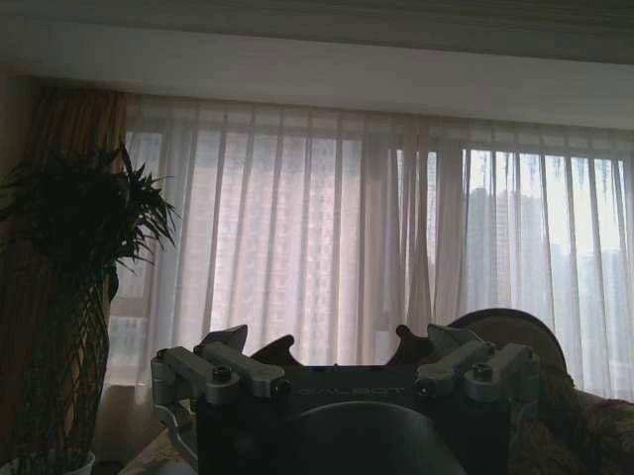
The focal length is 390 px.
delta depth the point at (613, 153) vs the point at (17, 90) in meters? Around 0.47 metres deeper.
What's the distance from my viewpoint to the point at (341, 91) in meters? It's about 2.26 metres away.
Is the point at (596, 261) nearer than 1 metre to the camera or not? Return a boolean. False
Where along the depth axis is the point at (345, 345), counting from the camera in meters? 2.43 metres.
